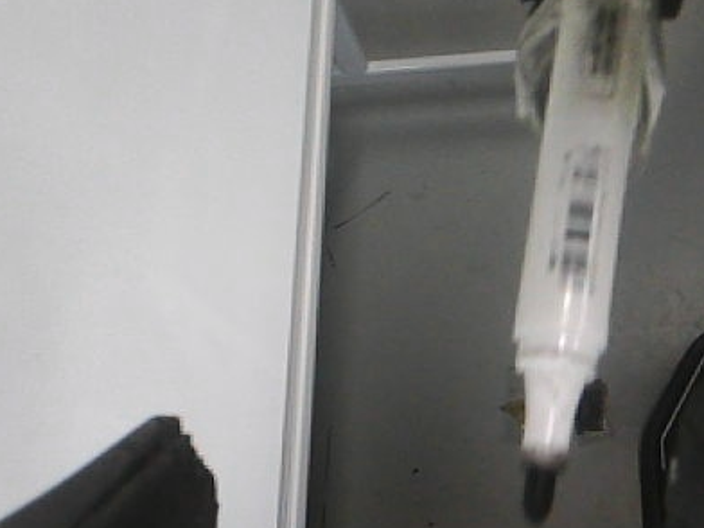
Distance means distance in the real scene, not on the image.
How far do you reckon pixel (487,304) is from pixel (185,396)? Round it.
~0.77 metres
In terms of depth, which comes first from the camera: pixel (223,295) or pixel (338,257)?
pixel (223,295)
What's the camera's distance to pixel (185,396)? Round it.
~0.43 metres
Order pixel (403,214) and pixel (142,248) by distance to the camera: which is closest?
pixel (142,248)
